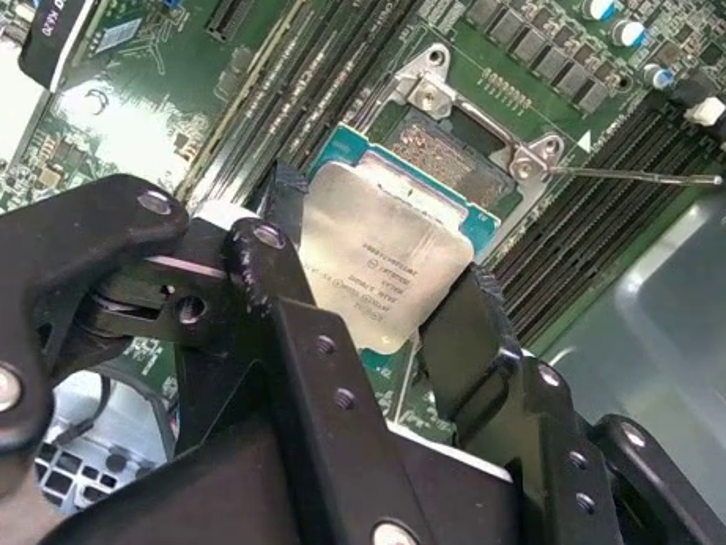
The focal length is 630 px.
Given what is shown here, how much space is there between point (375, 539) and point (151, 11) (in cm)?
18.5

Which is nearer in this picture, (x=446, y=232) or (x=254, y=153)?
(x=446, y=232)

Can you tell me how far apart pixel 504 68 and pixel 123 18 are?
0.430 ft

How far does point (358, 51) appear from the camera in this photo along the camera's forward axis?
222 mm

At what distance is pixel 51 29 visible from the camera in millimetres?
149

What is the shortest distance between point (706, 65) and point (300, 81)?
0.147m

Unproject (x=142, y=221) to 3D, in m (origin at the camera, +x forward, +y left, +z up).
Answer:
(0.099, 0.035, 0.008)

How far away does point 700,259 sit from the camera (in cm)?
24.5

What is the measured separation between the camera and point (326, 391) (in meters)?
0.079

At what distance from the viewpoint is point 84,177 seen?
0.238 m

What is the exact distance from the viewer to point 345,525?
2.45 inches

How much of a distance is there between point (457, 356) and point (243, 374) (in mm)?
62

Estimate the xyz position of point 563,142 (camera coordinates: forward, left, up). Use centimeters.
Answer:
(24.0, -7.6, 4.9)

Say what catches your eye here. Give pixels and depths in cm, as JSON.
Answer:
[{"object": "cpu", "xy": [385, 255], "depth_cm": 15.0}]

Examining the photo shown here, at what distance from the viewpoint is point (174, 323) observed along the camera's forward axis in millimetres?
106

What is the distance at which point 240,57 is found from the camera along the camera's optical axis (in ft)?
0.724

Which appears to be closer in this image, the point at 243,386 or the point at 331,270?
the point at 243,386
